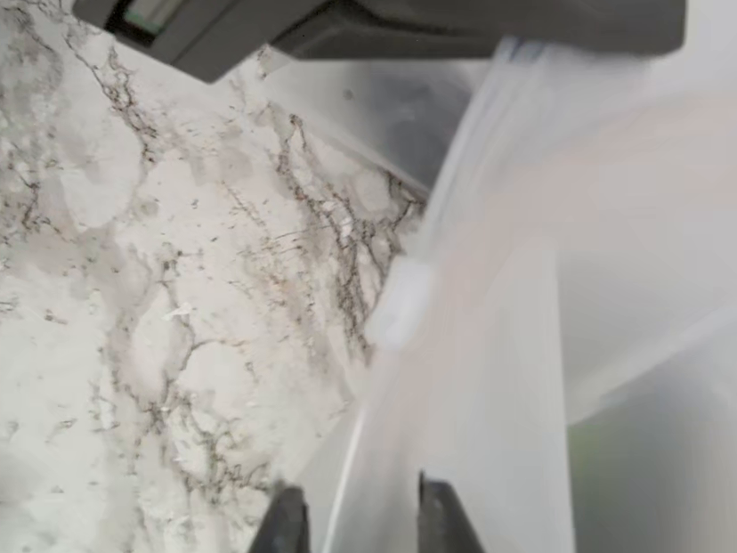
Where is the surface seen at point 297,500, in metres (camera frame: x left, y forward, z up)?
(0.011, 0.095, -0.030)

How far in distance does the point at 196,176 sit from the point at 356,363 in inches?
5.67

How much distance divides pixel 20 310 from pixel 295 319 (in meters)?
0.139

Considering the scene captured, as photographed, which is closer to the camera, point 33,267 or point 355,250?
point 33,267

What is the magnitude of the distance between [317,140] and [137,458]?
0.214 meters

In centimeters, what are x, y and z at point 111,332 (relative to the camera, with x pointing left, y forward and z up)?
(13.1, 30.7, -2.5)

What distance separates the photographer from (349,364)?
0.334 meters

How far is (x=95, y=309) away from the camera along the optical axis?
0.309 metres

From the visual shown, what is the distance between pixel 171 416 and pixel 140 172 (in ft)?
0.454

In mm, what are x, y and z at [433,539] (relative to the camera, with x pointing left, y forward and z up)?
(-9, 89, -33)

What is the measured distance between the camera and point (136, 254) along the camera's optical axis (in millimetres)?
329

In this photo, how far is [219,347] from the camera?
0.319m

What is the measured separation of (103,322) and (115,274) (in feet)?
0.086

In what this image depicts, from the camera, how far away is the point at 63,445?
280 mm

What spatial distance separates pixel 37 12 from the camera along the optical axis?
38.6cm

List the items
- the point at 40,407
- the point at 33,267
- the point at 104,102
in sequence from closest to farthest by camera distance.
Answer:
the point at 40,407 < the point at 33,267 < the point at 104,102

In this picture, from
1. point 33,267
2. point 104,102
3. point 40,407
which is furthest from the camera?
point 104,102

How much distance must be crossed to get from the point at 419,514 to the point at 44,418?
245 millimetres

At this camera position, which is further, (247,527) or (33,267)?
(33,267)

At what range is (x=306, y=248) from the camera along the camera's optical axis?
0.361 metres

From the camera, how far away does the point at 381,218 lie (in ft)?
1.265

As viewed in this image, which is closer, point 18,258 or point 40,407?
point 40,407

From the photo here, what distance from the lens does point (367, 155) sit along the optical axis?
389mm
